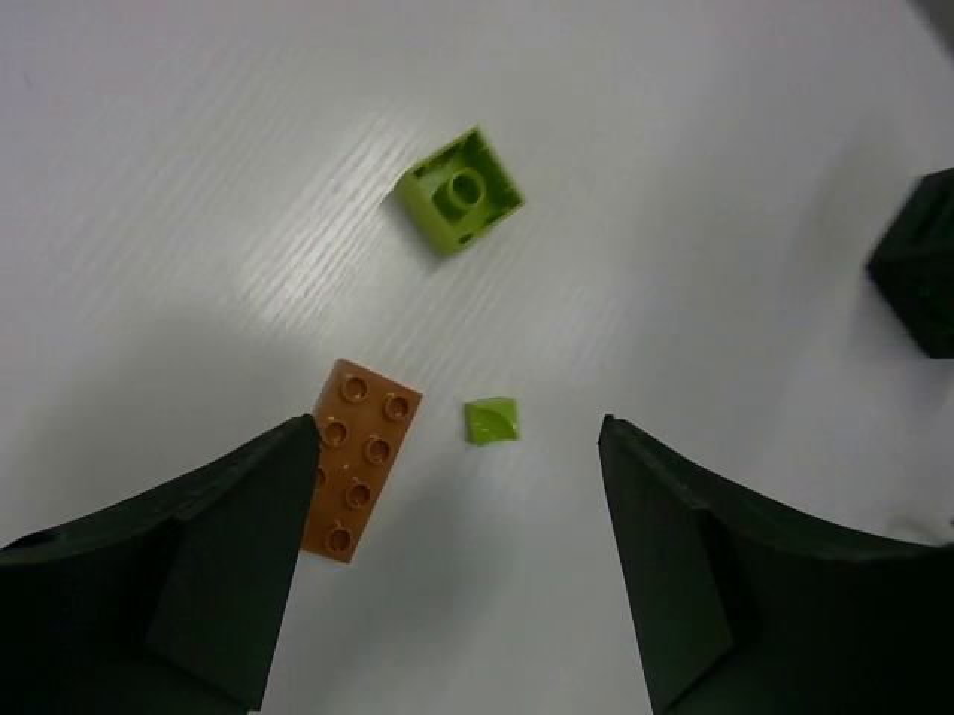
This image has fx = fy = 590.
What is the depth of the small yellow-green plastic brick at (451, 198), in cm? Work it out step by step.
Physical size ≈ 3.7 cm
Edges: (415, 223), (502, 165)
Size in the image = √((502 - 415)² + (223 - 165)²) = 105 px
Depth = focal length · physical size / size in the image = 590 · 3.7 / 105 = 20.8 cm
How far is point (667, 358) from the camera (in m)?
0.260
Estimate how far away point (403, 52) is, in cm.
21.4
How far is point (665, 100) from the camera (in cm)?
26.0
